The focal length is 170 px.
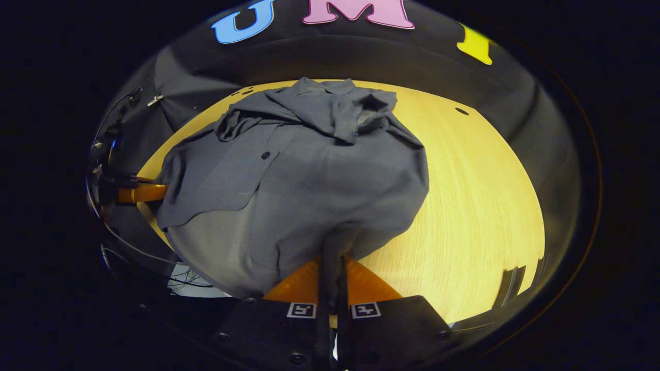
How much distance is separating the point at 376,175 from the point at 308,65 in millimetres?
628

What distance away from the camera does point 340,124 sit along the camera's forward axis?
0.723 ft

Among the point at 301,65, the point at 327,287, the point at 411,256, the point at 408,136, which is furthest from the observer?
the point at 301,65

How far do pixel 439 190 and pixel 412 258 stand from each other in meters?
0.107

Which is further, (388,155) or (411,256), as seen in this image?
(388,155)

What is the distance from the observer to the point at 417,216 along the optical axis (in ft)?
0.524

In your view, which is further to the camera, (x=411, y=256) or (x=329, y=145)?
(x=329, y=145)

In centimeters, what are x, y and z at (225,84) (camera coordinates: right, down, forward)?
(-51.4, -57.9, 51.7)

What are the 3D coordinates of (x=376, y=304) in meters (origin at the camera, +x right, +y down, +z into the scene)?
(0.023, 0.067, 0.063)

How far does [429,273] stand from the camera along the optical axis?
0.119 meters

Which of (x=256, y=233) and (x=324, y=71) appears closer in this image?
(x=256, y=233)

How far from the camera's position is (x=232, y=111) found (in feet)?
0.842

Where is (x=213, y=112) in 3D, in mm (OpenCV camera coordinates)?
(-439, -328, 438)

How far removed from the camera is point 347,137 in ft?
0.715

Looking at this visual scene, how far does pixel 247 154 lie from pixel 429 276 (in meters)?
0.295

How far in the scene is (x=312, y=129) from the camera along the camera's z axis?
0.852 feet

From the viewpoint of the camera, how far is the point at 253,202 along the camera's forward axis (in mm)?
172

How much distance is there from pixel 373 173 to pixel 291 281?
15.7cm

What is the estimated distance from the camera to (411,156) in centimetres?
21.6

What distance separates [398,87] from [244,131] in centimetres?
56.8

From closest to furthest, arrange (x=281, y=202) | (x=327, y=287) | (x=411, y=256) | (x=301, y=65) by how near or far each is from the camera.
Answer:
(x=327, y=287) < (x=411, y=256) < (x=281, y=202) < (x=301, y=65)

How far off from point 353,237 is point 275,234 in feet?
0.241

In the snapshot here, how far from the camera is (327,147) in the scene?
228 millimetres
